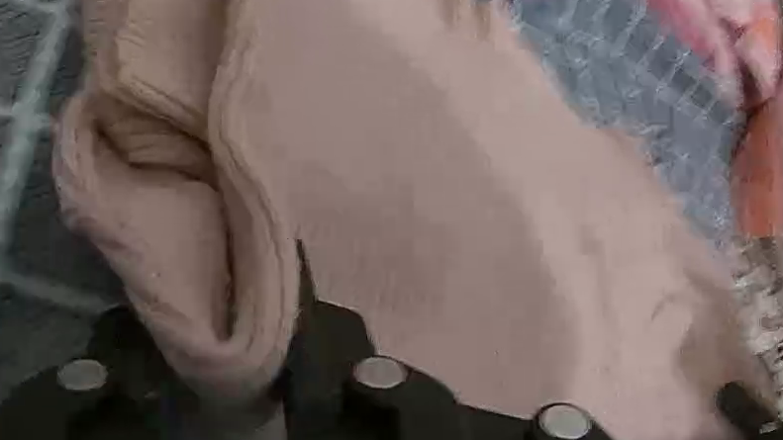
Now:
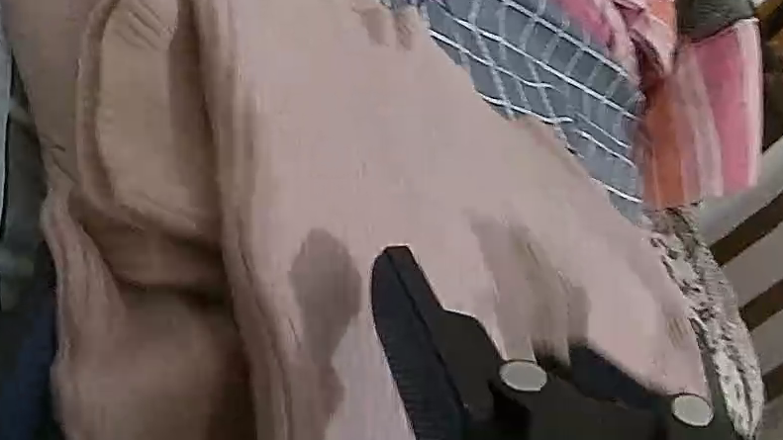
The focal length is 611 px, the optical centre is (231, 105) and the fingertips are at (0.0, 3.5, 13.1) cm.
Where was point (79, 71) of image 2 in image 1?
out of view
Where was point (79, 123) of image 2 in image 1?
[107, 30]
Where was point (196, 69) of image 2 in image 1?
[220, 3]
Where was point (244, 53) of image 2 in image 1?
out of view
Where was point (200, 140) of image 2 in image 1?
[208, 55]
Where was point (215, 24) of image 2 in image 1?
out of view
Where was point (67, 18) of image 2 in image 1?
out of view
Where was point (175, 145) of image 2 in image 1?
[184, 54]
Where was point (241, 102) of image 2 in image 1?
[243, 26]
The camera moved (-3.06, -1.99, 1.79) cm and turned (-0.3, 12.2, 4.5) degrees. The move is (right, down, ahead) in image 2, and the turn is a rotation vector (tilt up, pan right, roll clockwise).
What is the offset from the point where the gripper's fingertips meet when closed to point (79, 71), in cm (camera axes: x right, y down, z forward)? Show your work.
Same point in image 1: out of view, so can't triangulate
Depth: about 12.3 cm
Right of the camera = (x - centre x) * depth / focal length = (79 - 231) * 12.3 / 611 = -3.1 cm
Down from the camera = (y - centre y) * depth / focal length = (71 - 105) * 12.3 / 611 = -0.7 cm
Offset = (right, down, depth) - fingertips = (-3.1, -0.7, 12.3) - (0.0, 3.5, 13.1) = (-3.1, -4.2, -0.8) cm
Between the fingers? no
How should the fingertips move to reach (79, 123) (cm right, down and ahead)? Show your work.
Same point in image 1: (107, 30)
Lens distortion: small
Without the rotation = (107, 30) rotated by (0.3, -12.2, -4.5) degrees = (-43, 37)
Shift in x = -43 - 79 = -122 px
Pixels from centre = -43 - 231 = -274 px
Depth = (focal length * move right - pixels from centre * move ahead) / shift = (611 * (-3.06) - (-274) * 1.79) / (-122) = (-1869.66 - (-490.46)) / (-122) = -1379.2 / (-122) = 11.3 cm
Right of the camera = (x - centre x) * depth / focal length = (79 - 231) * 11.3 / 611 = -2.8 cm
Down from the camera = (y - centre y) * depth / focal length = (123 - 105) * 11.3 / 611 = 0.3 cm
Offset = (right, down, depth) - fingertips = (-2.8, 0.3, 11.3) - (0.0, 3.5, 13.1) = (-2.8, -3.2, -1.8) cm
Between the fingers? no
